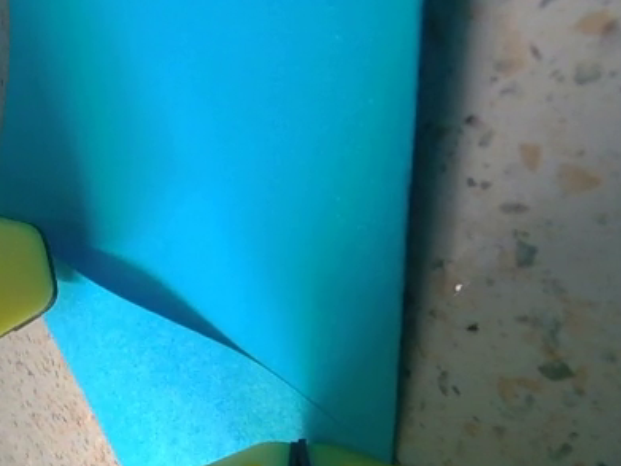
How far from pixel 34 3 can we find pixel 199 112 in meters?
0.052

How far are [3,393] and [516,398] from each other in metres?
0.249

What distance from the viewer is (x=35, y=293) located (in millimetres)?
108

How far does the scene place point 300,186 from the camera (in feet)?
0.246

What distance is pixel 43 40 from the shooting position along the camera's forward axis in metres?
0.114

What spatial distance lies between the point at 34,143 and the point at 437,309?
0.094m

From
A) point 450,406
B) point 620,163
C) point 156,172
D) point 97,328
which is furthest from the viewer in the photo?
point 97,328

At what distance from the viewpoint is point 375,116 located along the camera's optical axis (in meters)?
0.065

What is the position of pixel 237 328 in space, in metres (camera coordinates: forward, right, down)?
(0.095, -0.011, 0.015)

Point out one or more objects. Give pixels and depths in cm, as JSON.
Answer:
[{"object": "paper", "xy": [210, 93], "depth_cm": 8.2}]

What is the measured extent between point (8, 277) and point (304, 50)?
6.8 cm

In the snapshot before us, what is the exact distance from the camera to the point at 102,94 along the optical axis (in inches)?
4.07

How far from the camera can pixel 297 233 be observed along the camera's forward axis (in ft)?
0.256

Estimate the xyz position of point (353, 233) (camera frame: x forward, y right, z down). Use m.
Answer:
(0.072, 0.005, 0.000)

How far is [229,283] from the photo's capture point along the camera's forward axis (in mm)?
92

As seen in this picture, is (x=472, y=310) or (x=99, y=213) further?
(x=99, y=213)

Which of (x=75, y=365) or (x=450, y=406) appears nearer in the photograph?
(x=450, y=406)

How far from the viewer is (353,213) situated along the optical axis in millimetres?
71
